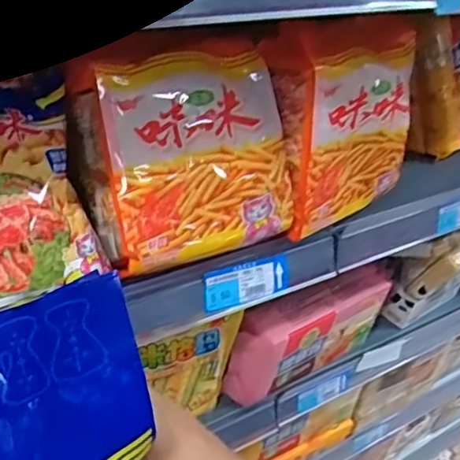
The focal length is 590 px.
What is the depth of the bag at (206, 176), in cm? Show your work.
Endpoints: (177, 51), (211, 256)
Physical size ≈ 18.5 cm
Size in the image = √((211 - 177)² + (256 - 51)²) = 208 px
Depth = focal length · physical size / size in the image = 590 · 18.5 / 208 = 52.5 cm
